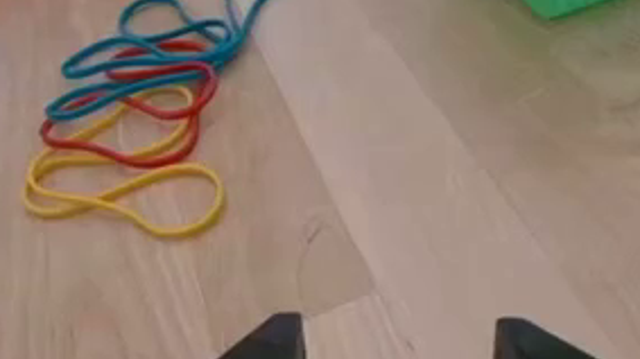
Input: Work out how far point (428, 305) is from the camera's viewpoint. No need to be exact.
Output: ~196 mm
Input: From this vantage point, how far off is point (44, 1)? No need to be exact.
Output: ~373 mm
Input: How far is point (403, 202) from where the picture was taken? No need to be exact.
Output: ~225 mm
Input: How far does point (141, 226) lie from the point of view of this shot? No need to be exact.
Output: ~241 mm
Input: quick q: point (580, 292) under 90 mm from the cam? Reply YES or NO.
Output: NO
Input: Does point (528, 109) fall at a range of less than 180 mm from the camera? Reply YES or NO.
Output: NO
